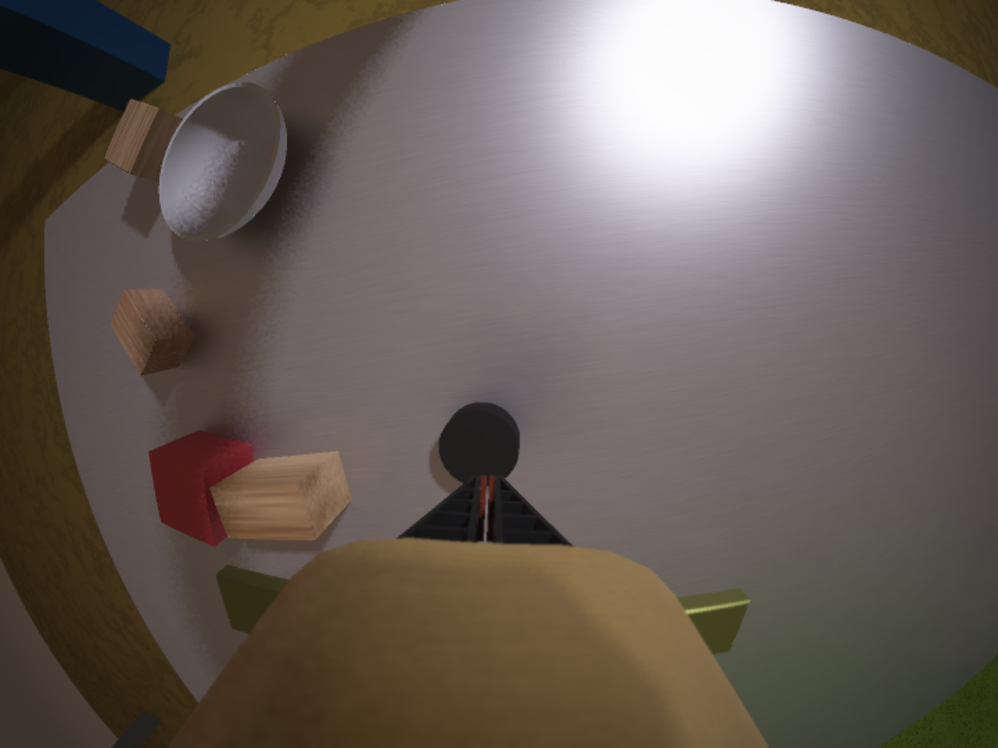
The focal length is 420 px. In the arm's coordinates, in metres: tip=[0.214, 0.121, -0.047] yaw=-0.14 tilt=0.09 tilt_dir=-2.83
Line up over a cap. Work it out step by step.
Cap: at (480, 442)
Where the gripper would land: (496, 455)
Offset right in the picture ≈ -0.008 m
Offset up in the picture ≈ 0.006 m
Picture right, in the arm's axes = (cos(yaw), sin(yaw)) = (cos(-0.14), sin(-0.14)) = (0.990, -0.140)
Picture up, in the arm's axes = (-sin(yaw), cos(yaw)) = (0.140, 0.990)
Move = offset right × picture right + offset up × picture up = -0.008 × (0.990, -0.140) + 0.006 × (0.140, 0.990) = (-0.007, 0.007) m
Goal = tip + move = (0.214, 0.121) + (-0.007, 0.007) = (0.207, 0.128) m
Distance to move = √((-0.007)² + 0.007²) = 0.010 m
Lined up before moving (within 0.02 m)? 0.010 < 0.02, so yes
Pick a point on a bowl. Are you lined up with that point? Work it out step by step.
Bowl: at (222, 162)
Where the gripper would land: (496, 455)
Offset right in the picture ≈ -0.177 m
Offset up in the picture ≈ 0.155 m
Picture right, in the arm's axes = (cos(yaw), sin(yaw)) = (cos(-0.14), sin(-0.14)) = (0.990, -0.140)
Picture up, in the arm's axes = (-sin(yaw), cos(yaw)) = (0.140, 0.990)
Move = offset right × picture right + offset up × picture up = -0.177 × (0.990, -0.140) + 0.155 × (0.140, 0.990) = (-0.154, 0.178) m
Goal = tip + move = (0.214, 0.121) + (-0.154, 0.178) = (0.060, 0.299) m
Distance to move = √((-0.154)² + 0.178²) = 0.235 m
Lined up (within 0.02 m)? 0.235 ≥ 0.02, so no
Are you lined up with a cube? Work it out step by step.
Cube: at (193, 481)
Where the gripper would land: (496, 455)
Offset right in the picture ≈ -0.160 m
Offset up in the picture ≈ -0.026 m
Picture right, in the arm's axes = (cos(yaw), sin(yaw)) = (cos(-0.14), sin(-0.14)) = (0.990, -0.140)
Picture up, in the arm's axes = (-sin(yaw), cos(yaw)) = (0.140, 0.990)
Move = offset right × picture right + offset up × picture up = -0.160 × (0.990, -0.140) + (-0.026) × (0.140, 0.990) = (-0.162, -0.003) m
Goal = tip + move = (0.214, 0.121) + (-0.162, -0.003) = (0.052, 0.118) m
Distance to move = √((-0.162)² + (-0.003)²) = 0.162 m
Lined up (within 0.02 m)? 0.162 ≥ 0.02, so no
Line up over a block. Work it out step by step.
Block: at (283, 497)
Where the gripper would land: (496, 455)
Offset right in the picture ≈ -0.098 m
Offset up in the picture ≈ -0.023 m
Picture right, in the arm's axes = (cos(yaw), sin(yaw)) = (cos(-0.14), sin(-0.14)) = (0.990, -0.140)
Picture up, in the arm's axes = (-sin(yaw), cos(yaw)) = (0.140, 0.990)
Move = offset right × picture right + offset up × picture up = -0.098 × (0.990, -0.140) + (-0.023) × (0.140, 0.990) = (-0.100, -0.009) m
Goal = tip + move = (0.214, 0.121) + (-0.100, -0.009) = (0.114, 0.112) m
Distance to move = √((-0.100)² + (-0.009)²) = 0.100 m
Lined up before moving (within 0.02 m)? 0.100 ≥ 0.02, so no
